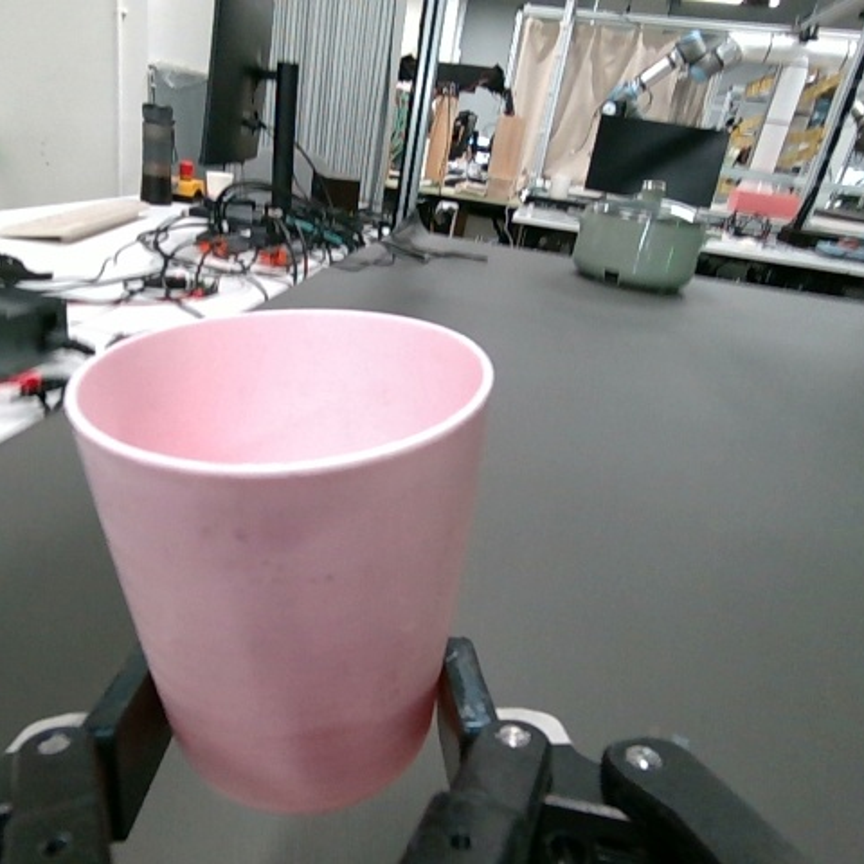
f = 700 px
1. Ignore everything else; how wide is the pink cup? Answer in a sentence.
I'd put it at 2.2 in.
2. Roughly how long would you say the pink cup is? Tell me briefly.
around 3.6 in
